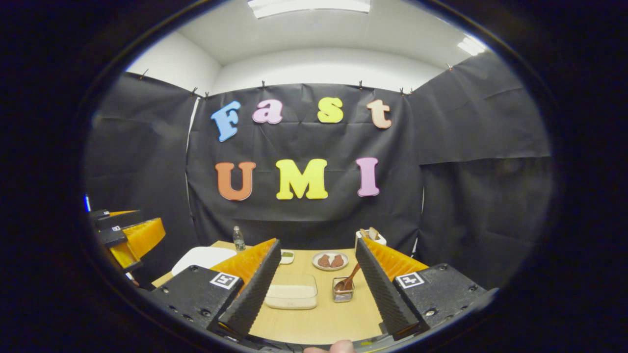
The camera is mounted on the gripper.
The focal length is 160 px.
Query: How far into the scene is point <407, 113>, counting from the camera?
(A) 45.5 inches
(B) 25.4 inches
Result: (A)
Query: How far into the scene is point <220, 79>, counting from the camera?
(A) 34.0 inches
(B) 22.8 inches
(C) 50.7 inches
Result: (C)
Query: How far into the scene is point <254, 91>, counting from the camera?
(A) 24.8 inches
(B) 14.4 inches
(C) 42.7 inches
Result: (C)
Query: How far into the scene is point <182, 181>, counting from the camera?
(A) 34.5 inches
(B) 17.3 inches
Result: (A)
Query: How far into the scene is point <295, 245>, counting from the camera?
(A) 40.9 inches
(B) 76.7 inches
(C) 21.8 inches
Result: (A)
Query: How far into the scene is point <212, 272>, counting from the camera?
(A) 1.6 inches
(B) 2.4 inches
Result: (B)
